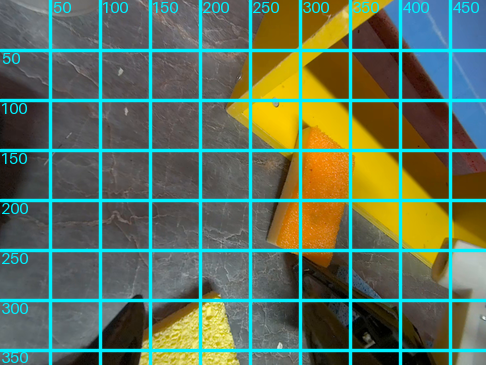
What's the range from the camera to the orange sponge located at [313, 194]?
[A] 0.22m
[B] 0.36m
A
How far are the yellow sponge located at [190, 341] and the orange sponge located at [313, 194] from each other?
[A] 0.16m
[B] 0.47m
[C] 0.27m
A
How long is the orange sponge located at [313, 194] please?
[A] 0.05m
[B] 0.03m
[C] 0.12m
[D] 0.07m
C
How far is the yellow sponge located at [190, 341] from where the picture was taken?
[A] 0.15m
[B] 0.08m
A
